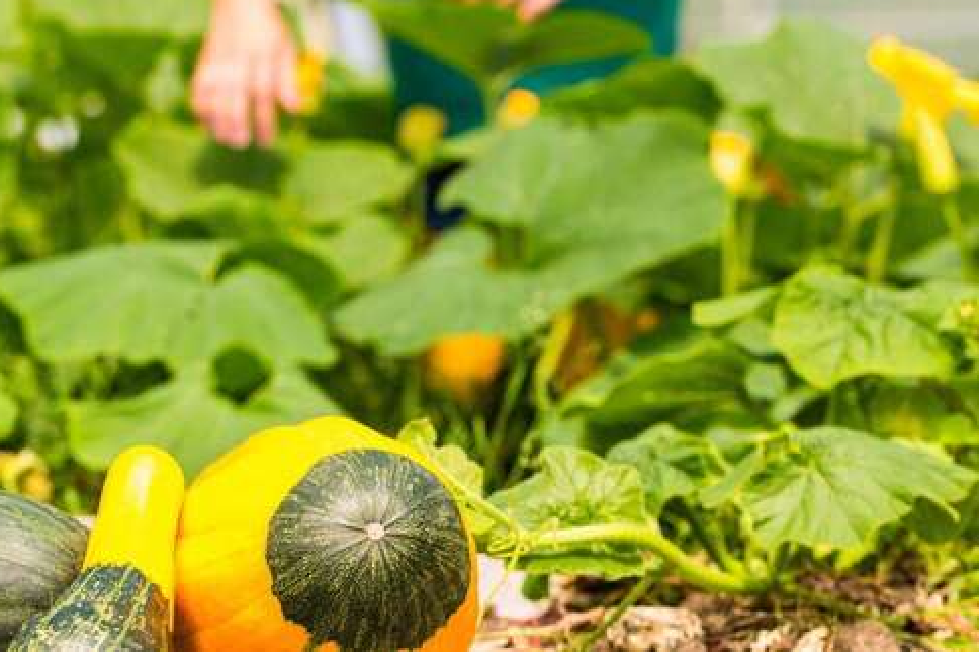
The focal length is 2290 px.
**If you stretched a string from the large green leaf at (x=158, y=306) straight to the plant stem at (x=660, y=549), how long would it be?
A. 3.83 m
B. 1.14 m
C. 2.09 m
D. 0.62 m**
D. 0.62 m

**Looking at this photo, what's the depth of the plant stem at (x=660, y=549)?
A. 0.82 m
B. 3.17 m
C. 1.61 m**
C. 1.61 m

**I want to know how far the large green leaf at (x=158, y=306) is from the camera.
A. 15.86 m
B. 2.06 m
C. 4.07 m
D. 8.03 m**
B. 2.06 m

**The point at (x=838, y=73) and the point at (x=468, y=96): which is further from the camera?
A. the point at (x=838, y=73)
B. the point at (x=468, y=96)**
B. the point at (x=468, y=96)

